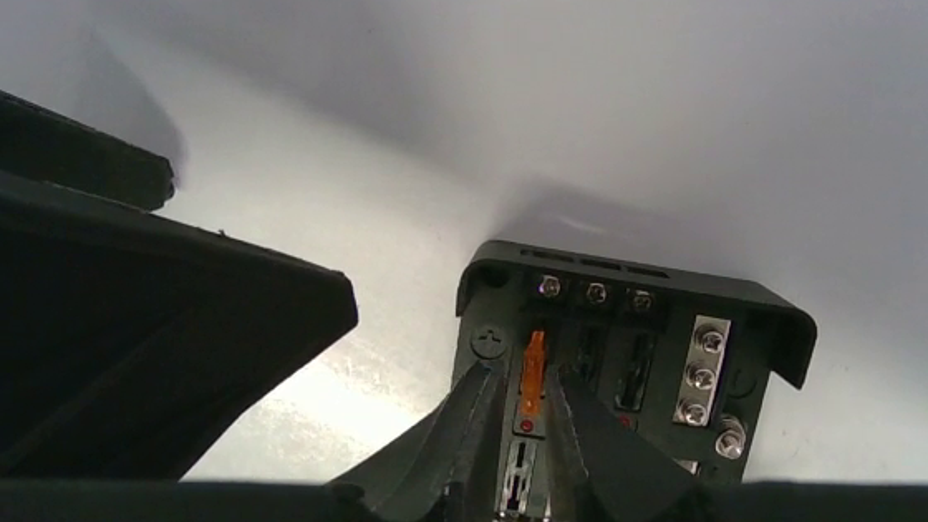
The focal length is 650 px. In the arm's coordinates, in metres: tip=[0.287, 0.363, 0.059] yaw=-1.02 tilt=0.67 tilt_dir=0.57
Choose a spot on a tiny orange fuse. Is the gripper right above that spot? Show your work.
Tiny orange fuse: at (527, 383)
Where the gripper would land: (515, 348)
Gap right in the picture ≈ 0.003 m
Gap up in the picture ≈ -0.009 m
Picture right, in the arm's axes = (cos(yaw), sin(yaw)) = (cos(-1.02), sin(-1.02)) = (0.523, -0.852)
Picture up, in the arm's axes = (-sin(yaw), cos(yaw)) = (0.852, 0.523)
Move = gap right × picture right + gap up × picture up = 0.003 × (0.523, -0.852) + (-0.009) × (0.852, 0.523) = (-0.006, -0.007) m
Target = tip + move = (0.287, 0.363) + (-0.006, -0.007) = (0.281, 0.356) m
Length of the move = √((-0.006)² + (-0.007)²) = 0.009 m
Lined up (within 0.02 m)? 0.009 < 0.02, so yes
